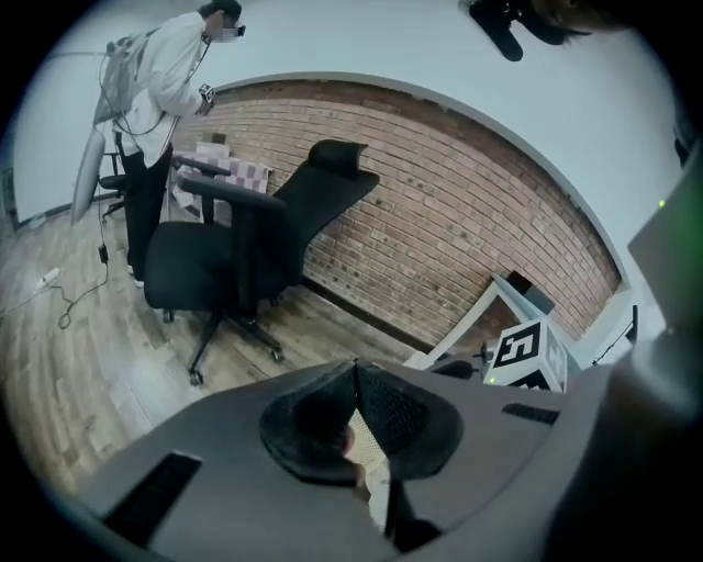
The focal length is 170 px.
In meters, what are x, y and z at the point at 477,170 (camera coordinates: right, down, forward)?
(0.644, -0.557, 0.649)

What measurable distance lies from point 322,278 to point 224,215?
1.192 metres

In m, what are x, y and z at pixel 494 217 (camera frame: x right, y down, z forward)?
(0.761, -0.324, 0.700)

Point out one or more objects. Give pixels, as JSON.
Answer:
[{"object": "black mesh-back office chair", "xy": [231, 254]}]

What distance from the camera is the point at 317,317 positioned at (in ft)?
3.483

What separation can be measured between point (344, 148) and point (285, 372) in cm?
104.6

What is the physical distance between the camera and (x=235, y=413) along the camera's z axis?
0.040 metres

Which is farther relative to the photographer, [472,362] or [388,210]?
[388,210]

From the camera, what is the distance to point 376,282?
106.5 cm

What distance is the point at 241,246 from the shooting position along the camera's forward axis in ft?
1.092

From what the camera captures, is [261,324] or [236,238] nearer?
[236,238]

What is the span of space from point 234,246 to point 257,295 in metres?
0.223

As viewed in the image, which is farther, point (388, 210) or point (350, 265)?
point (350, 265)

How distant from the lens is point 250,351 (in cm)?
69.2

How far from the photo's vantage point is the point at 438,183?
743 mm

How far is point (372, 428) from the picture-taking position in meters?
0.079

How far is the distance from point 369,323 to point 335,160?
1.026 m

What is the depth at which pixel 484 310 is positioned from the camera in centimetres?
84.9
